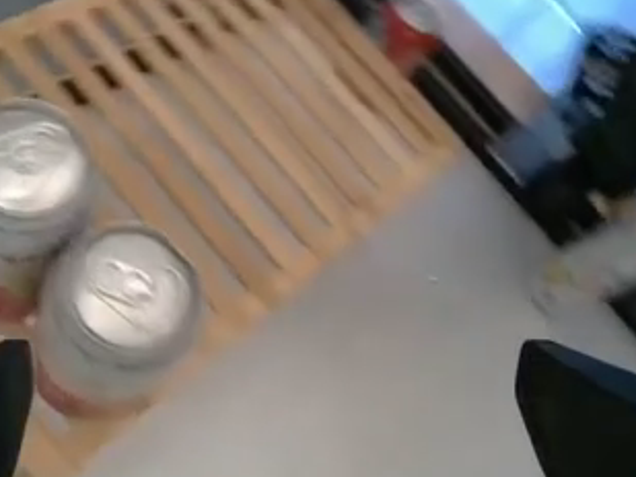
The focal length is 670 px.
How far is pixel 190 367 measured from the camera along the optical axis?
1.207 feet

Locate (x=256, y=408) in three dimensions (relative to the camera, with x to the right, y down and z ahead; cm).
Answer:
(-5.3, 14.2, 55.3)

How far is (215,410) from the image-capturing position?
0.54 meters

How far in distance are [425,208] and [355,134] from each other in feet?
0.84

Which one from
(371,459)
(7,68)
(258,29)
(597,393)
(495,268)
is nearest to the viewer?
(597,393)

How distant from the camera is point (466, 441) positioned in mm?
633

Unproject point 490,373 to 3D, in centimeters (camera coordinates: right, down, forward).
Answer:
(16.3, 13.1, 67.7)

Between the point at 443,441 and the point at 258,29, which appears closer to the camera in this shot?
the point at 258,29

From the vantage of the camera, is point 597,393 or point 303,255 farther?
point 303,255

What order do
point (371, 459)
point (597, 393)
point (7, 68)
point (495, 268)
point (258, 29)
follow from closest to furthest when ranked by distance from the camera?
point (597, 393) < point (7, 68) < point (258, 29) < point (371, 459) < point (495, 268)

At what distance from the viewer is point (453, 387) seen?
0.65 metres

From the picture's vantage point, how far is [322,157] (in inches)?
18.47

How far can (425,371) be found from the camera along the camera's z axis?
2.114 ft

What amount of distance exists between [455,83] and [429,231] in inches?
8.20

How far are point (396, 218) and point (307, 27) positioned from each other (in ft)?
0.81

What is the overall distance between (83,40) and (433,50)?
49.9 cm

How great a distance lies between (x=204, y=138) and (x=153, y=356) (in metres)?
0.23

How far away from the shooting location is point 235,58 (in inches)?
18.67

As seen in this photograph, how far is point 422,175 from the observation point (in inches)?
19.83

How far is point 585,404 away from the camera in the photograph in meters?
0.09

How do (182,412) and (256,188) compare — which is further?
(182,412)

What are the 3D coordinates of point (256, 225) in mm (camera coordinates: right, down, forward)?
(-41, -8, 425)

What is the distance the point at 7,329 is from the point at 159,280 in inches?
5.25
